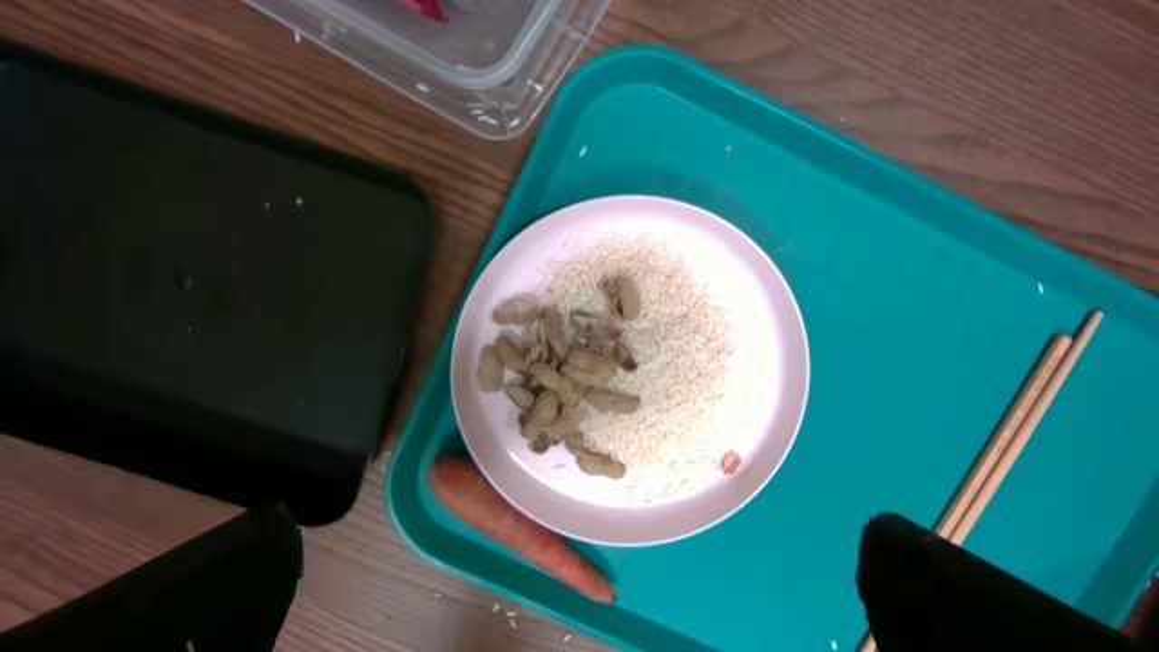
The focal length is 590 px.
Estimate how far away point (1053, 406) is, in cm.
32.7
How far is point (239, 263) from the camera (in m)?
0.32
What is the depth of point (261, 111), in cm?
31.0
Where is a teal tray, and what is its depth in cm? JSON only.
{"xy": [938, 296], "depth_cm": 31.9}
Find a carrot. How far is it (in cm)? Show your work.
Position in the image: (468, 497)
Endpoints: (435, 465), (596, 600)
Apparent span = sqrt((596 - 435)^2 + (600 - 465)^2) = 210 px
Actual span: about 12.0 cm
Distance = focal length * actual span / apparent span = 590 * 12.0 / 210 = 33.7 cm
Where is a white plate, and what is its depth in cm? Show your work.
Position in the image: (573, 500)
Endpoints: (451, 370), (808, 370)
Apparent span = 808 - 451 = 357 px
Actual span: about 18.7 cm
Distance = focal length * actual span / apparent span = 590 * 18.7 / 357 = 30.9 cm
